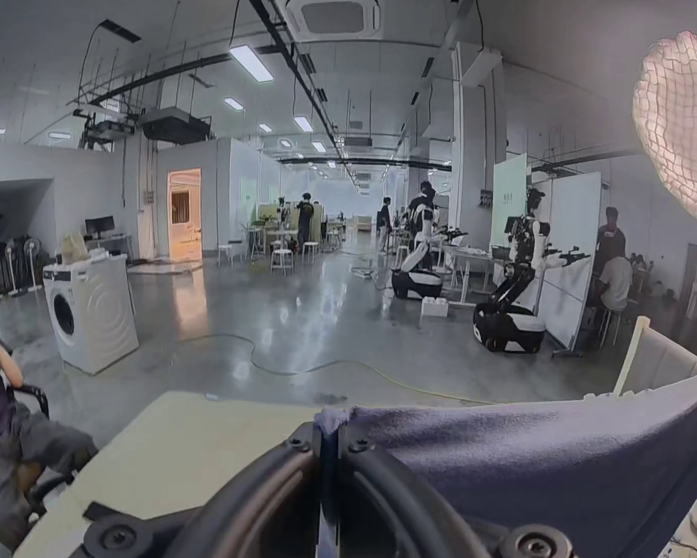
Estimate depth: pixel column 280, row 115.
Somewhere near 21.3 feet.
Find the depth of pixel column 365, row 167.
The camera is 22.0 feet from pixel column 365, row 167.
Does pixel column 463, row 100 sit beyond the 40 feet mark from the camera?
no
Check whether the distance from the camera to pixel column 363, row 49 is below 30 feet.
yes
